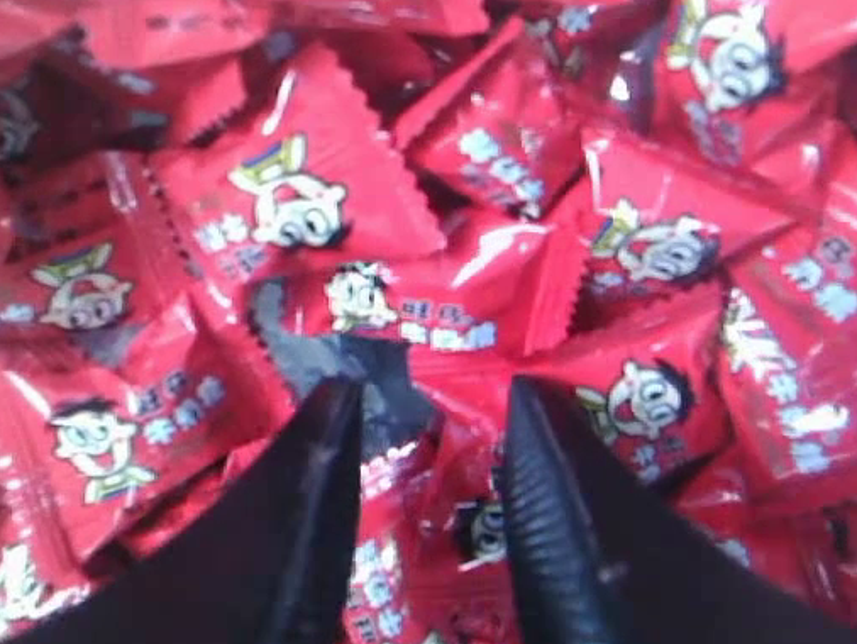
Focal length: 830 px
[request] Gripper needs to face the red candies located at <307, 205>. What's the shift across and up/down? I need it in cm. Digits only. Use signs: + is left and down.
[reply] 1.6, -3.6
